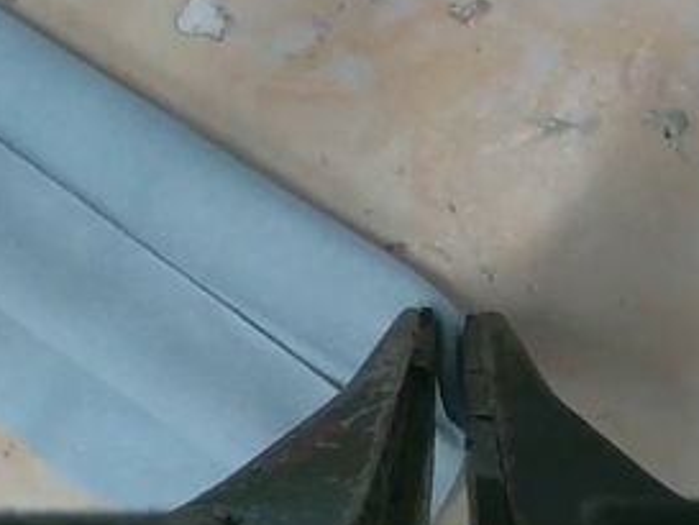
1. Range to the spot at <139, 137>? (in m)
around 0.166 m
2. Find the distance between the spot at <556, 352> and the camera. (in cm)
around 14.8 cm
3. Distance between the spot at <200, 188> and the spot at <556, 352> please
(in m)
around 0.062 m
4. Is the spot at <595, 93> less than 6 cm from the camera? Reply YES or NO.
NO
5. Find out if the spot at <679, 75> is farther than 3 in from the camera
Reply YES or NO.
YES
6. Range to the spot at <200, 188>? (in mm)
around 163 mm
